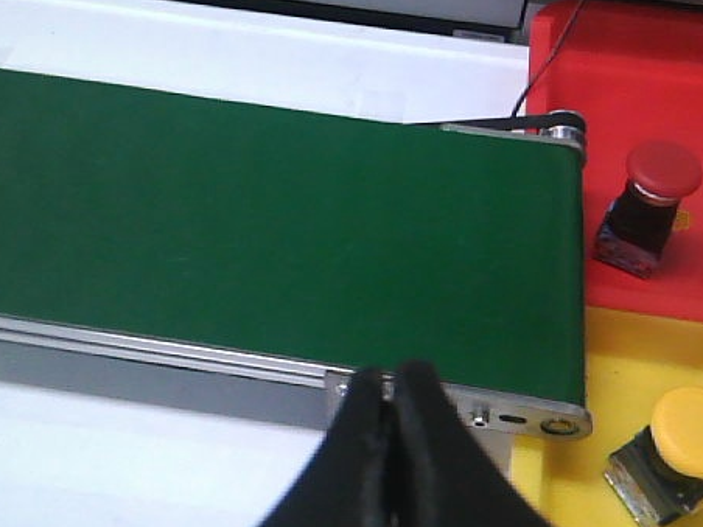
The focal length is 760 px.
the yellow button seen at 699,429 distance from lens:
11.9 inches
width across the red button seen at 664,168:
1.5 inches
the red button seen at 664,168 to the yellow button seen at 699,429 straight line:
5.5 inches
